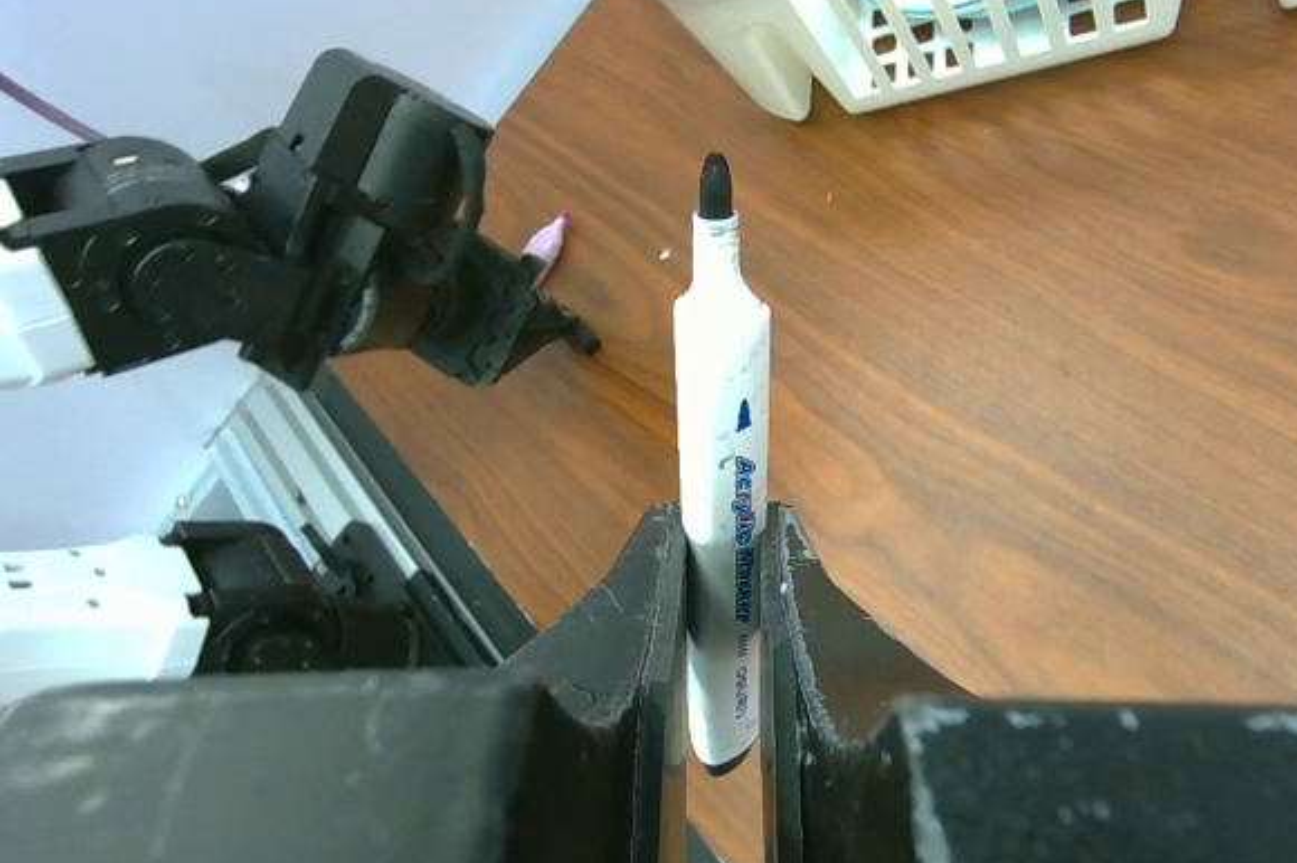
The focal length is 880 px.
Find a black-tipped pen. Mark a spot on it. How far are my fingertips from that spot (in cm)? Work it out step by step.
Where the fingertips would meet: at (725, 526), depth ≈ 14.9 cm
Black-tipped pen: at (721, 365), depth ≈ 11.4 cm
Ahead = object depth − fingertip depth = 11.4 − 14.9 = -3.5 cm
Right of the fingertips ≈ 0.0 cm
Down from the fingertips ≈ -2.5 cm
Straight-line distance = √(ahead² + right² + down²) = √((-3.5)² + 0.0² + (-2.5)²) = 4.3 cm
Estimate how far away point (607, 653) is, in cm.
8.4
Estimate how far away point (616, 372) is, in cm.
53.5
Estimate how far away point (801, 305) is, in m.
0.488
